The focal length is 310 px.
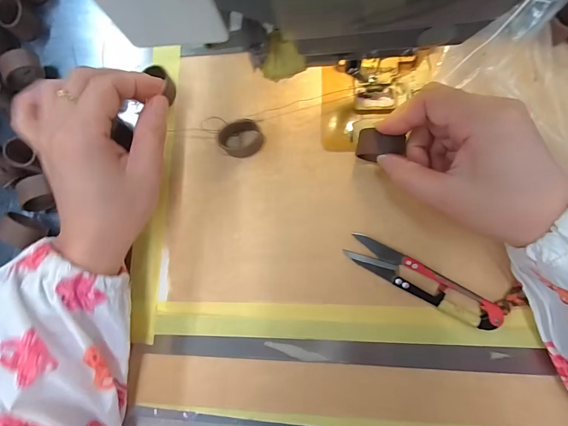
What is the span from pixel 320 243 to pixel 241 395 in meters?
0.120

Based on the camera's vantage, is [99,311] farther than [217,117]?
No

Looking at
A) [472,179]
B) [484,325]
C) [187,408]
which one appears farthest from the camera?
[187,408]

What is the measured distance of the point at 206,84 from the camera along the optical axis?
25.4 centimetres

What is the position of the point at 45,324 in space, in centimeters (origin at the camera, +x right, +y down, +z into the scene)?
(-13.1, 6.2, 17.2)

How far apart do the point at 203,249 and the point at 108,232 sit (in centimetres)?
7.0

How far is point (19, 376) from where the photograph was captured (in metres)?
0.164

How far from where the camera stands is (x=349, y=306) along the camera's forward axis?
223 millimetres

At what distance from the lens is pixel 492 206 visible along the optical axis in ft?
0.542

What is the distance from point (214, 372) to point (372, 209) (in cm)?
16.3

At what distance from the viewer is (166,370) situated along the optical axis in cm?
22.9

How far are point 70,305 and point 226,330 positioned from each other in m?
0.101

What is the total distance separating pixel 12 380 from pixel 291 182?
0.199 m

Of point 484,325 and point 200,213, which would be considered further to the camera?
point 200,213

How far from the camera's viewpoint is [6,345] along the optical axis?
166 mm

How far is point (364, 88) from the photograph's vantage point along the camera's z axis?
23.3 centimetres

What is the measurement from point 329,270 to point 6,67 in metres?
0.311

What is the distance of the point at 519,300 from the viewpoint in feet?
0.670

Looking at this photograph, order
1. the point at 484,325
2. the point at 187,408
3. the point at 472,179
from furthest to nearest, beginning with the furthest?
1. the point at 187,408
2. the point at 484,325
3. the point at 472,179

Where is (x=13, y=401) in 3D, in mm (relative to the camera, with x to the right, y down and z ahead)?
(-140, 98, 162)

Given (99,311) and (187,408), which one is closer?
(99,311)

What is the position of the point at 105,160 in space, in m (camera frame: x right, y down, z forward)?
(-0.102, -0.030, 0.178)

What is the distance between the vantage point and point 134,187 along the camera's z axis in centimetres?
19.2
